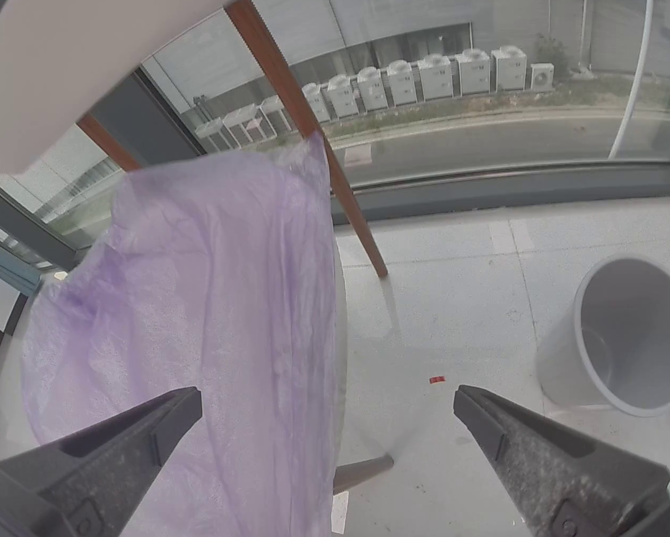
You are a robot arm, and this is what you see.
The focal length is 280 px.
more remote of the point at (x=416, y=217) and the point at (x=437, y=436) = the point at (x=416, y=217)
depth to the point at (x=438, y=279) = 0.620 metres
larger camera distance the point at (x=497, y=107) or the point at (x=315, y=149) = the point at (x=497, y=107)
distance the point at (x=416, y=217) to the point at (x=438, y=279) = 0.190 metres
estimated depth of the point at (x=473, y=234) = 0.643 metres
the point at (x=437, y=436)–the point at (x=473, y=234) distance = 0.462 metres
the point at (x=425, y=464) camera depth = 0.445 metres
